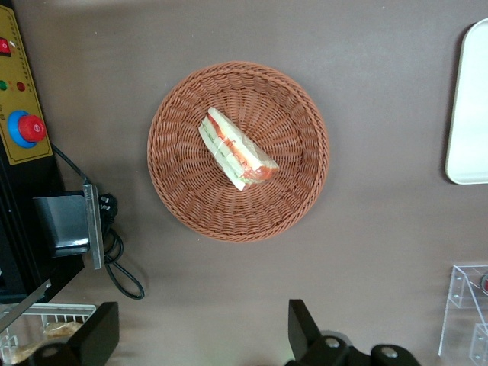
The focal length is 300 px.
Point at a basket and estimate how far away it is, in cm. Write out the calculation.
Location: (176, 191)
Opposite edges: (147, 152), (329, 152)
Size in the image = 329 - 147 = 182 px
Physical size ≈ 29.3 cm
Depth = focal length * physical size / size in the image = 300 * 29.3 / 182 = 48.3 cm
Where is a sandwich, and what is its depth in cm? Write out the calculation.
Location: (235, 149)
Opposite edges: (219, 165), (246, 136)
Size in the image = sqrt((246 - 219)^2 + (165 - 136)^2) = 40 px
Physical size ≈ 6.0 cm
Depth = focal length * physical size / size in the image = 300 * 6.0 / 40 = 45.0 cm
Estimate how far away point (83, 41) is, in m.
0.490
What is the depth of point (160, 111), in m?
0.460
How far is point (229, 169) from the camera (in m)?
0.433
